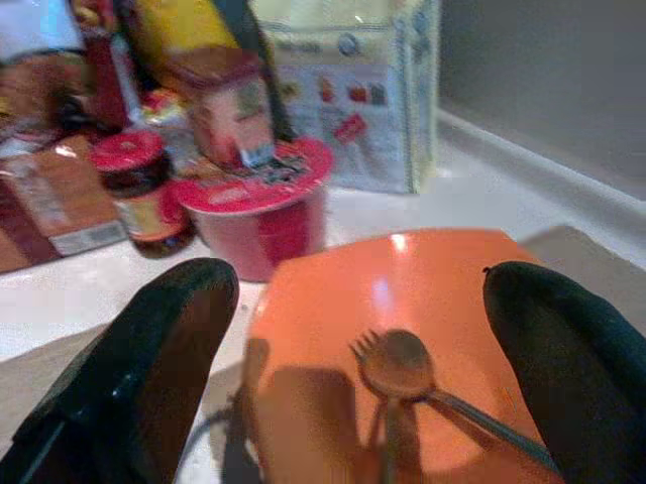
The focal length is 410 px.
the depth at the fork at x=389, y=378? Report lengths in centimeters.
around 25.0 cm

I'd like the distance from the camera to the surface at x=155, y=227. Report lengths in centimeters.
around 37.9 cm

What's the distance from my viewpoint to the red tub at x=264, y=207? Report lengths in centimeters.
around 30.0 cm

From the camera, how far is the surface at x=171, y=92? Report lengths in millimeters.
around 402 mm

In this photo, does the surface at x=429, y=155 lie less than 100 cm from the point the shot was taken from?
yep

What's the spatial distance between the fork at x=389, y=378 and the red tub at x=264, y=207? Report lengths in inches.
around 5.7 in

